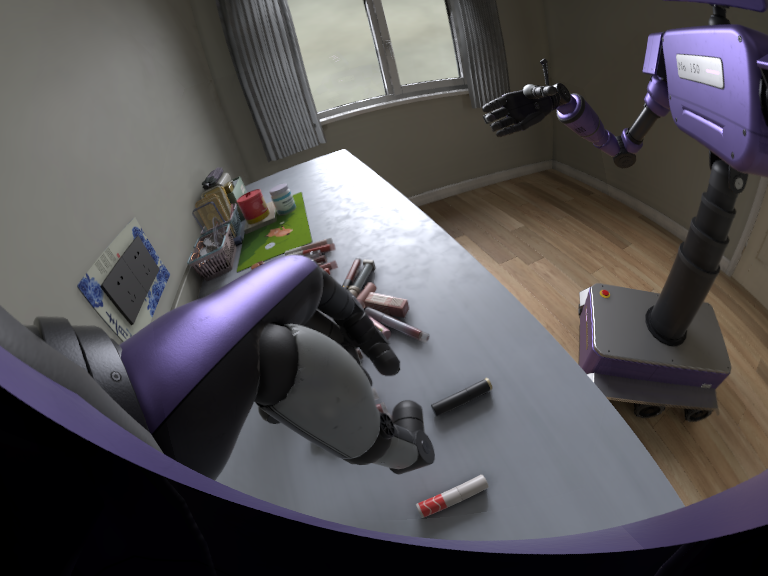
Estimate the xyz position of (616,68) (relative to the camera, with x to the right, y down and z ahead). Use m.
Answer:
(1.761, -1.662, 1.286)

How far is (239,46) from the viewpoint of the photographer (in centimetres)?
120.0

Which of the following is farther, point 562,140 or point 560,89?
point 562,140

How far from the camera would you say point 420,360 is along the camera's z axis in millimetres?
377

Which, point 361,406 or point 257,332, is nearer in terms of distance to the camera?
point 257,332

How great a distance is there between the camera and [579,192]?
6.885ft

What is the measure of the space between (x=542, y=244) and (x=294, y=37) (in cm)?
201.8

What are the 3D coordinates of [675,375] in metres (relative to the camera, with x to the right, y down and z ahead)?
(1.036, 0.311, 0.648)

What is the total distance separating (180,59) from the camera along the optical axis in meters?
0.791

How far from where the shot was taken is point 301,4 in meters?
2.199

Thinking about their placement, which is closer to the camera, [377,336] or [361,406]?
[361,406]

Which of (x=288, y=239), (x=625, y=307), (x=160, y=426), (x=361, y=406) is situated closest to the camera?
(x=160, y=426)

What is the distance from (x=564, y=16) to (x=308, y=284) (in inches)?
118.25

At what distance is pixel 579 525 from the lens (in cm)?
17.6

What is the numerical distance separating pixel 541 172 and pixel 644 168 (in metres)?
1.105

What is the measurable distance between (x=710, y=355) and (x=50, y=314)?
167.1 centimetres

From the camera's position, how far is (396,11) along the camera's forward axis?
254.3 centimetres

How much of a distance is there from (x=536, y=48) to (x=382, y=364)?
9.670 feet

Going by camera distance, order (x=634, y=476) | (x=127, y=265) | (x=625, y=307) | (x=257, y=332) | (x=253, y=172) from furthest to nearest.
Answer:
(x=253, y=172) > (x=625, y=307) > (x=127, y=265) > (x=634, y=476) > (x=257, y=332)

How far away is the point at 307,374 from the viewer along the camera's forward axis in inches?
4.82

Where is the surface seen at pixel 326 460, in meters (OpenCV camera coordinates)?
(-0.066, 0.198, 0.295)

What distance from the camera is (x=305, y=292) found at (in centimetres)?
17.1

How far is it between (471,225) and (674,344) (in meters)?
1.522
